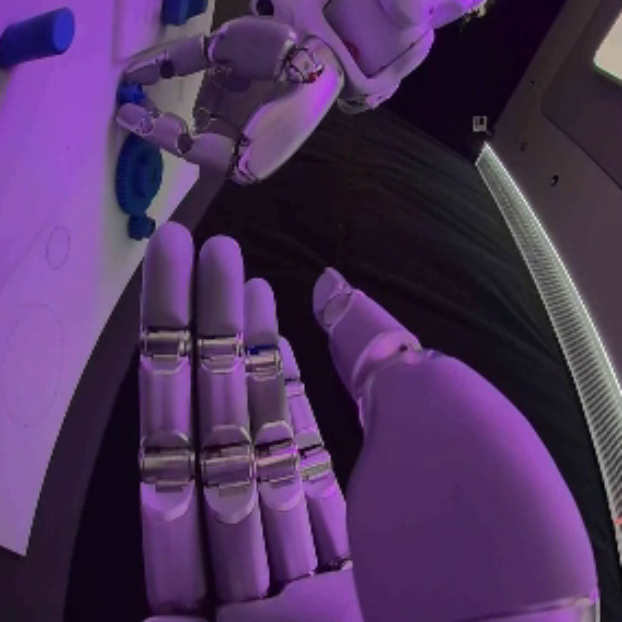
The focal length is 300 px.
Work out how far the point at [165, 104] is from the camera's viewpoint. 247 mm
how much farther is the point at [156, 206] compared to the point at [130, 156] 79 mm
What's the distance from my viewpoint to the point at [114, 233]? 227 mm
